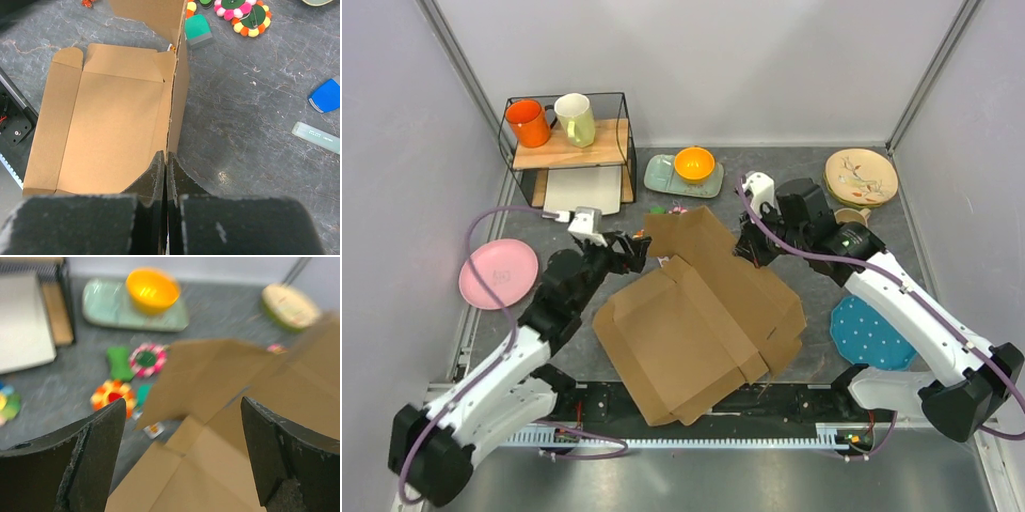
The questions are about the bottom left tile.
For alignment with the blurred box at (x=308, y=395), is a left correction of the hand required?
Nope
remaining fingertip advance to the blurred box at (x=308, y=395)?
59 mm
